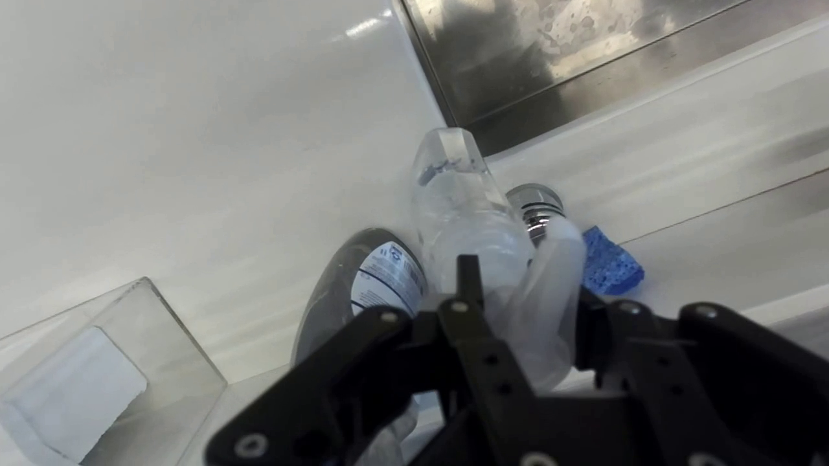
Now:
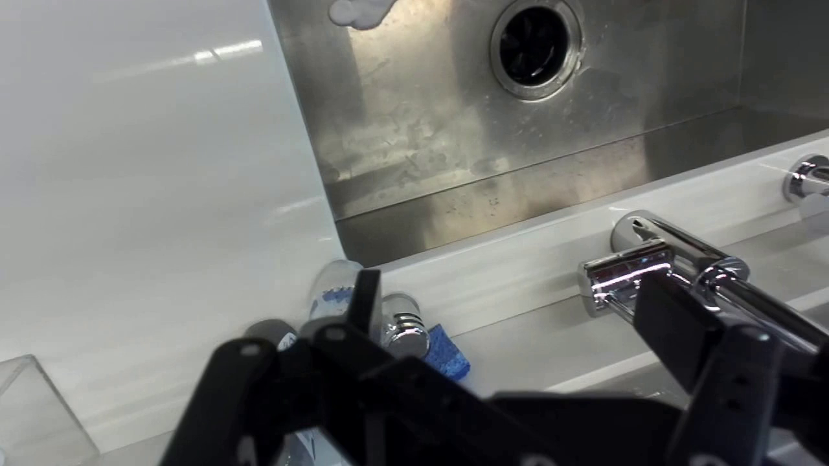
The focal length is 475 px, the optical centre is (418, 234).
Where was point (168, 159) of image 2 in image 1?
[225, 33]
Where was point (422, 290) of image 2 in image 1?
[565, 176]
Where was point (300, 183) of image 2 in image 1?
[378, 40]
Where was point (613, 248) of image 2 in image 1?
out of view
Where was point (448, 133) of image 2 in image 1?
out of view
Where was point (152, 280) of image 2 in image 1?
[239, 188]
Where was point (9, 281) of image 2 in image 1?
[111, 199]
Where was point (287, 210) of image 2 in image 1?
[369, 80]
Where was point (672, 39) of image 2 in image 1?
out of view
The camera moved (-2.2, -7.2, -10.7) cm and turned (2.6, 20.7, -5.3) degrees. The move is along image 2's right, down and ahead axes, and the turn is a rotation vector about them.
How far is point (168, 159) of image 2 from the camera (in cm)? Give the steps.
Match in image 1: (225, 33)
Lens distortion: small
Without the rotation = (225, 33) rotated by (-2.6, -20.7, 5.3) degrees = (12, -18)
Shift in y = -18 - 159 = -177 px
Pixels from centre = -18 - 234 = -252 px
Depth = (focal length × move down - pixels from centre × move ahead) / shift = (475 × (-7.2) - (-252) × (-10.7)) / (-177) = (-3420 - 2696.4) / (-177) = -6116.4 / (-177) = 34.6 cm
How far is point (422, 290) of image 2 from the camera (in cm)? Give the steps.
Match in image 1: (565, 176)
Lens distortion: small
Without the rotation = (565, 176) rotated by (-2.6, -20.7, 5.3) degrees = (392, 205)
Shift in y = 205 - 290 = -85 px
Pixels from centre = 205 - 234 = -29 px
Depth = (focal length × move down - pixels from centre × move ahead) / shift = (475 × (-7.2) - (-29) × (-10.7)) / (-85) = (-3420 - 310.3) / (-85) = -3730.3 / (-85) = 43.9 cm
